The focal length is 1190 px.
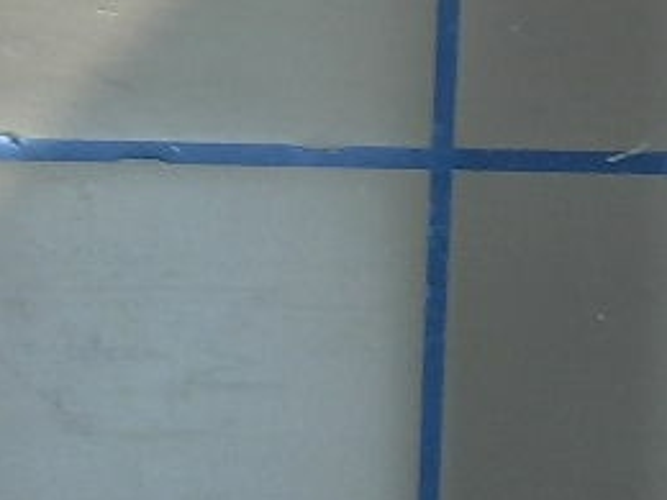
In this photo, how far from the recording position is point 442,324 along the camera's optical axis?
53.8cm

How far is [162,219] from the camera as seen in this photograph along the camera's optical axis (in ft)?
1.739

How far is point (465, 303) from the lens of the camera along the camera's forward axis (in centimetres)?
53.6

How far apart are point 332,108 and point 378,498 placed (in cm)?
17.9

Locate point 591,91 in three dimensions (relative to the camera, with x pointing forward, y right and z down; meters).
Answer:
(0.516, 0.113, -0.070)

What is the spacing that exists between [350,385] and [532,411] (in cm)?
8.3

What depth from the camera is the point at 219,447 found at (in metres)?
0.551

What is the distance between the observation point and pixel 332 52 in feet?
1.686

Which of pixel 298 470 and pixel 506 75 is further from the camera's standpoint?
pixel 298 470

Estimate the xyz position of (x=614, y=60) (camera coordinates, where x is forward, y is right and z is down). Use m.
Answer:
(0.513, 0.123, -0.083)

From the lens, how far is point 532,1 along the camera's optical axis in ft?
1.667

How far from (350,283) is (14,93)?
171mm

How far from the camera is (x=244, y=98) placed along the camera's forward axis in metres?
0.519

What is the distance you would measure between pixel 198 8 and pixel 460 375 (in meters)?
0.201

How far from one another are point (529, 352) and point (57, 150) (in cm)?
22.9

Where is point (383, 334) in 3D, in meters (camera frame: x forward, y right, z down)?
(0.539, 0.022, 0.037)

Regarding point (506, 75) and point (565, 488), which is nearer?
point (506, 75)

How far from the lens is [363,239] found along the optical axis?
531 millimetres

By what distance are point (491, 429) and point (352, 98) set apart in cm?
16.2

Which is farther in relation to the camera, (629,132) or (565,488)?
(565,488)

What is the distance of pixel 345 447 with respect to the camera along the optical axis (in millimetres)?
550
